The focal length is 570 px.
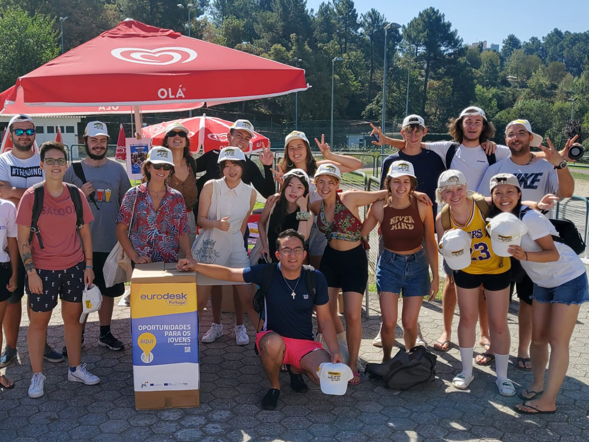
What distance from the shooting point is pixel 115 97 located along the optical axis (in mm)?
4587

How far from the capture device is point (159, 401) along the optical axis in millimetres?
4196

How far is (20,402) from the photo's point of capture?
13.8 feet

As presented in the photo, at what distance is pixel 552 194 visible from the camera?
490 centimetres

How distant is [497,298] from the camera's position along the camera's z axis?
4605mm

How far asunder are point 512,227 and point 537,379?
1.28m

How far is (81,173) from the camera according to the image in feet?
16.3

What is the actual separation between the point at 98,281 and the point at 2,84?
1953 inches

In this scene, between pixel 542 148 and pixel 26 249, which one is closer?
pixel 26 249

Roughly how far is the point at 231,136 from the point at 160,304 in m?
2.09

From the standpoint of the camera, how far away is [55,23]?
5853 centimetres

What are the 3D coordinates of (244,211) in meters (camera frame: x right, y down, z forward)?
(-0.45, -0.08, 4.98)

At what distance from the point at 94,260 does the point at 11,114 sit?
9.77 ft

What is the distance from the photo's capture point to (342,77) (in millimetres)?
76914

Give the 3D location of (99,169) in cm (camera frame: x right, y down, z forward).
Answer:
(-176, -46, 500)

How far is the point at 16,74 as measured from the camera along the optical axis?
45849 mm

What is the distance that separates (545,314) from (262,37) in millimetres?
79590

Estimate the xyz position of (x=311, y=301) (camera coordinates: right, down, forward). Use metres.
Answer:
(0.13, 0.62, 4.40)

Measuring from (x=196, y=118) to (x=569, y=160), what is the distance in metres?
10.9
